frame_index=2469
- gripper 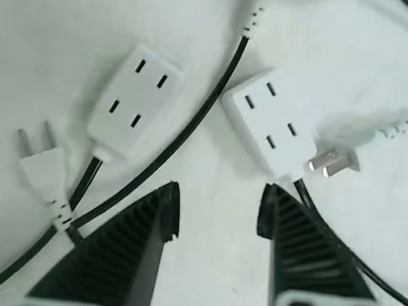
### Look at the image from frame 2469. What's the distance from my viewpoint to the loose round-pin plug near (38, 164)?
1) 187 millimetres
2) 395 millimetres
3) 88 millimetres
1

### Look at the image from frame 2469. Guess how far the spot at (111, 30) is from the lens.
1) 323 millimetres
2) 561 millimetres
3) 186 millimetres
3

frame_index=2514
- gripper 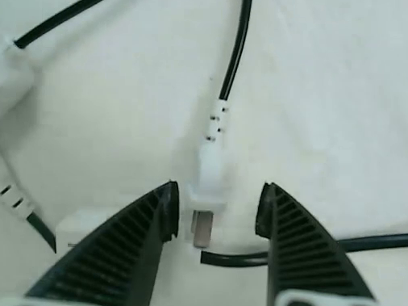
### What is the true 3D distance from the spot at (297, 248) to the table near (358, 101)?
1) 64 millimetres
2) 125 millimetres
1

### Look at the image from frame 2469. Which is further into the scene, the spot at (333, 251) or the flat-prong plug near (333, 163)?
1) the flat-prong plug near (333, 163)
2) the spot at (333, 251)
1

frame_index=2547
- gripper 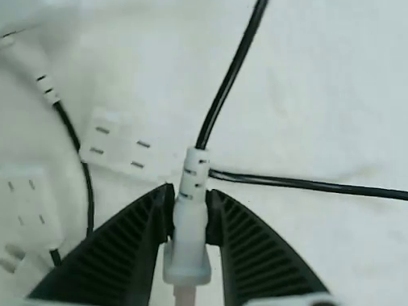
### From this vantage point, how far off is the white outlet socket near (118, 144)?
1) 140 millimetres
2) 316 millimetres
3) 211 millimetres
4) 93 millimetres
3

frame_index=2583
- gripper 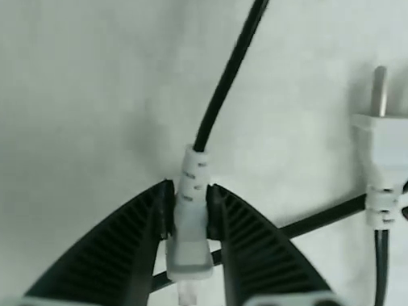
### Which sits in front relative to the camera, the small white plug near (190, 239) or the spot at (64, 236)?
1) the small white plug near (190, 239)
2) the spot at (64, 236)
1

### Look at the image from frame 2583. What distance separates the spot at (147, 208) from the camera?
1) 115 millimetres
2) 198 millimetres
1

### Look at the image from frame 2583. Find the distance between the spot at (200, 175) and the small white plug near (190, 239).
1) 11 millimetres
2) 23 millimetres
2

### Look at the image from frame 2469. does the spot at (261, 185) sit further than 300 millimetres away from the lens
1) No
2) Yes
1

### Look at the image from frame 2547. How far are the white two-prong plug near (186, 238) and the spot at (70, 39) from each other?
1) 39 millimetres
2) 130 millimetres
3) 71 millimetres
2

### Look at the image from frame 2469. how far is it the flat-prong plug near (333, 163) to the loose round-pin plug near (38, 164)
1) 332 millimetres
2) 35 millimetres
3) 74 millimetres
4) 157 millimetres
4

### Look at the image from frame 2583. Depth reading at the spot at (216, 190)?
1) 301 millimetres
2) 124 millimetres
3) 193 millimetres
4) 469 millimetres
2

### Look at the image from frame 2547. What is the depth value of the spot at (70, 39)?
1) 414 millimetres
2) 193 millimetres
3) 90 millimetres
2

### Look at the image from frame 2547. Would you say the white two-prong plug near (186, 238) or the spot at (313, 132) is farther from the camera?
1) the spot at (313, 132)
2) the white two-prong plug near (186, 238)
1

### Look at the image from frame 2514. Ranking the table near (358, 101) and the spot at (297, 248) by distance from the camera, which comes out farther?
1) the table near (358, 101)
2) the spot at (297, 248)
1

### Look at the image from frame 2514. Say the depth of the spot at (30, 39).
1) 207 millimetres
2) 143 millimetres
2

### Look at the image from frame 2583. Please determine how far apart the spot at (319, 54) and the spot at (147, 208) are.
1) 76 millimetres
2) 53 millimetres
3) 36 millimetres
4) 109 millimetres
1

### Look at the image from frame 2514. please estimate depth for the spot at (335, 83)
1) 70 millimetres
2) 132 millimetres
2

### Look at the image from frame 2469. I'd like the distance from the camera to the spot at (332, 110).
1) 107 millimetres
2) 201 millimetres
2

